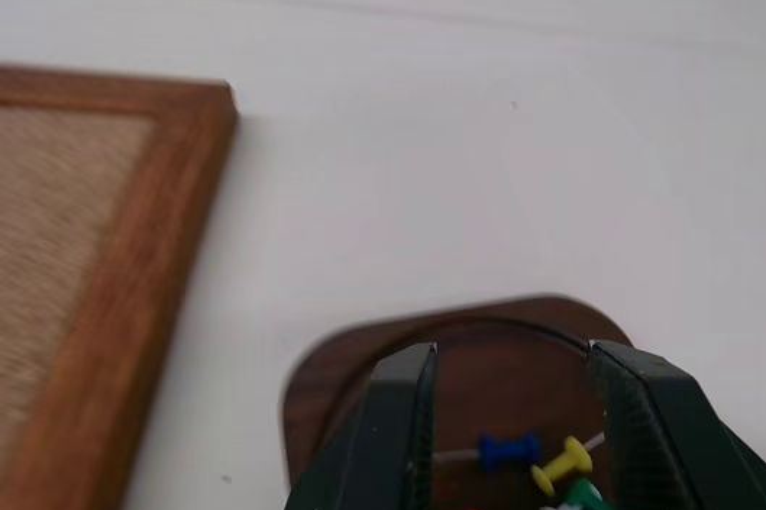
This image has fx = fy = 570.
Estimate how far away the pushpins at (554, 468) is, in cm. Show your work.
Actual size ≈ 1.4 cm
Edges: (535, 481), (585, 450)
Size in the image = √((585 − 535)² + (481 − 450)²) = 59 px
Distance = focal length × actual size ÷ size in the image = 570 × 1.4 ÷ 59 = 13.5 cm
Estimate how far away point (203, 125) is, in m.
0.176
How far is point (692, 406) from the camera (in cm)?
7.1
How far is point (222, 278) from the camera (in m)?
0.158
